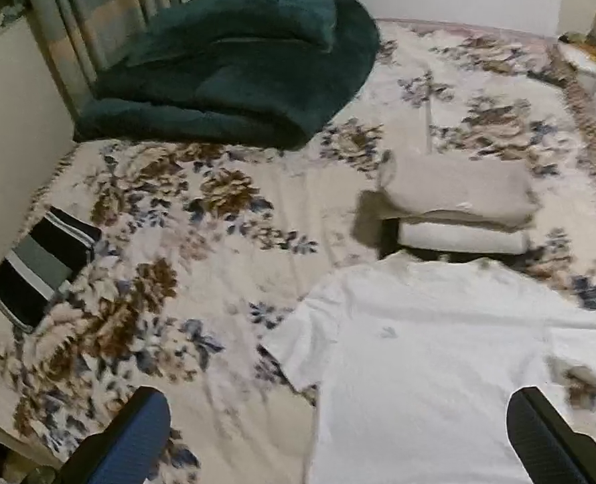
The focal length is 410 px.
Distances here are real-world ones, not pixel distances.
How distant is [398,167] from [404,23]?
4.266 ft

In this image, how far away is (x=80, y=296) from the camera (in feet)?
3.093

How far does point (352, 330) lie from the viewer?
0.731 metres

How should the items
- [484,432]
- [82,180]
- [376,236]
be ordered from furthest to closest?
[82,180] → [376,236] → [484,432]

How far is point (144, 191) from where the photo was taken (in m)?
1.138

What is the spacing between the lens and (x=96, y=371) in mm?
814

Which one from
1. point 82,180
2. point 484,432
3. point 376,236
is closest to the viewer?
point 484,432

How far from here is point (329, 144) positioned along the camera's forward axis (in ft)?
3.575

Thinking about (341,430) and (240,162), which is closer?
(341,430)

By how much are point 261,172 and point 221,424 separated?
63.6cm

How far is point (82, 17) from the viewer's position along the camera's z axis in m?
1.361

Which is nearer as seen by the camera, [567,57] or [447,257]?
[447,257]

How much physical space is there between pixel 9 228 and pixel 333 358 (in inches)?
53.62

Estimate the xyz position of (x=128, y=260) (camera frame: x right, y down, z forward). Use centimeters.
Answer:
(-43.4, 4.1, 98.5)

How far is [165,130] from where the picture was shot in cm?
124.6

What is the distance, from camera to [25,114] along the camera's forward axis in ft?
4.379

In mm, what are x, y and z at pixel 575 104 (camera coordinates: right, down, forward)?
(1035, -559, 1246)

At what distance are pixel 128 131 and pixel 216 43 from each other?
0.423 meters

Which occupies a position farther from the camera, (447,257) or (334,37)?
(334,37)

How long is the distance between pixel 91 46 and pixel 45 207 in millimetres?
810

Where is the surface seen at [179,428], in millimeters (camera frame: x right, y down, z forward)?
(-223, 330, 670)

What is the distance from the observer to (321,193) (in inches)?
37.49

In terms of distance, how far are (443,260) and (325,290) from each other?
0.244 m
